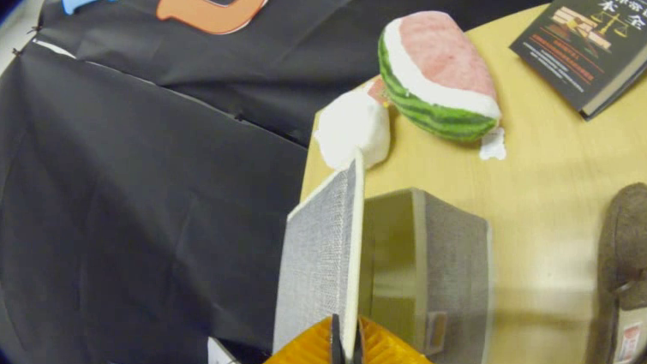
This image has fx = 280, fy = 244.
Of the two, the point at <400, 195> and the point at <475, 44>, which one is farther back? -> The point at <475, 44>.
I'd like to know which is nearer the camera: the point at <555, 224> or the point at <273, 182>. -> The point at <555, 224>.
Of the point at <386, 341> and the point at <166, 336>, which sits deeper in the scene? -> The point at <166, 336>.
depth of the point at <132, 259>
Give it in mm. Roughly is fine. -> 762mm.
